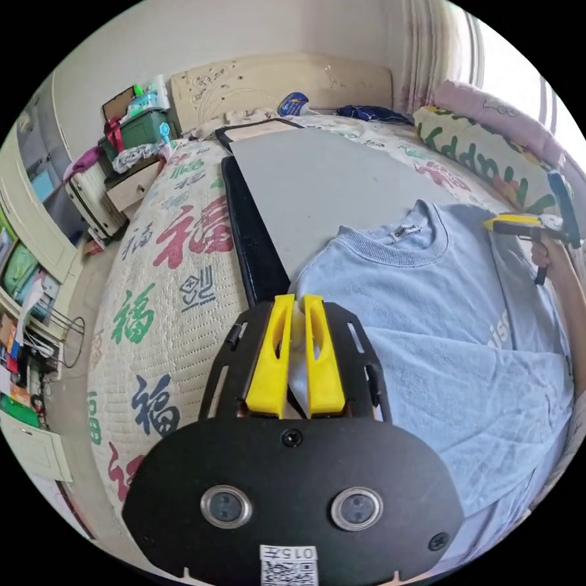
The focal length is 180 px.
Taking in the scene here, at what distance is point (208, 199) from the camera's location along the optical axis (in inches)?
15.87

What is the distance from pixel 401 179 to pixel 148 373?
653 mm

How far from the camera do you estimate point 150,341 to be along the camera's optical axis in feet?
0.709

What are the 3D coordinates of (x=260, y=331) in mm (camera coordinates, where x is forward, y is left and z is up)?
(92, 17, -20)

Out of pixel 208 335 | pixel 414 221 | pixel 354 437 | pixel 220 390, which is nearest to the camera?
pixel 354 437

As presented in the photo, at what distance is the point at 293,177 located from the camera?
389 millimetres

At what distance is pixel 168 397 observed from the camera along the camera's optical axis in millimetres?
175

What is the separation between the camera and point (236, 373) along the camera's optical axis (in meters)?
0.072

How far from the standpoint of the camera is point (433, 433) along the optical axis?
119 millimetres

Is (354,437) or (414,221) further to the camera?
(414,221)

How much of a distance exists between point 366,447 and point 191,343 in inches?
8.89

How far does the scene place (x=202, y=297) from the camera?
241 mm

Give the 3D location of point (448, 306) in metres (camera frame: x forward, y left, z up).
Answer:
(0.190, -0.205, -0.017)

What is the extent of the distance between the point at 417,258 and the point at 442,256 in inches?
2.10

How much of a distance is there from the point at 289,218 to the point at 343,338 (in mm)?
259

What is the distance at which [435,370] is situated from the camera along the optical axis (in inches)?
5.98

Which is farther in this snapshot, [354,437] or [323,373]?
[323,373]

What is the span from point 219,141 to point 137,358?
3.655 feet

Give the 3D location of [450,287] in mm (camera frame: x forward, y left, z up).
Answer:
(203, -222, 8)

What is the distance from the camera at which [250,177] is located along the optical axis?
0.409 metres

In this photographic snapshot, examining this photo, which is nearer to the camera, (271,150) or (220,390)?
(220,390)

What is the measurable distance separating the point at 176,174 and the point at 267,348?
85.8cm

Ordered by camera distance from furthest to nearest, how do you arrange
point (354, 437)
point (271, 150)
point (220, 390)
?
1. point (271, 150)
2. point (220, 390)
3. point (354, 437)
